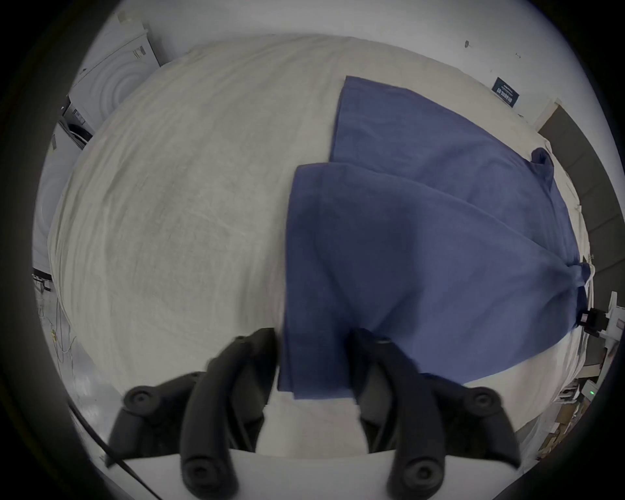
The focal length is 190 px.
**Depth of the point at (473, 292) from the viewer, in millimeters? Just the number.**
145

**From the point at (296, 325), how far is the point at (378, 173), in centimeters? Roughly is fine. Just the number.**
16

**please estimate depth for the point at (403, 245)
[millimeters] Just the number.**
152

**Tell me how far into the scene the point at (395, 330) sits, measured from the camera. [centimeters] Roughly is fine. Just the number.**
14

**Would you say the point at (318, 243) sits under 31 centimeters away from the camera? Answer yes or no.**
Yes.

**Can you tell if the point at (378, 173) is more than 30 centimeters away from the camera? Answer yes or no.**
No.

